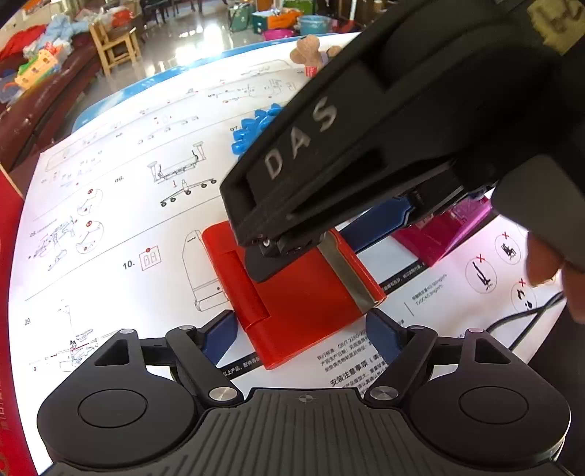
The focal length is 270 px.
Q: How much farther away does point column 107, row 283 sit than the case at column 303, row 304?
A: Around 2.5 cm
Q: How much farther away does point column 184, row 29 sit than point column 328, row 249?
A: Around 213.6 cm
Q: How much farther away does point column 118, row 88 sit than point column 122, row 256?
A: Around 127.2 cm
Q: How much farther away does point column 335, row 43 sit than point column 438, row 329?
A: Around 23.2 cm
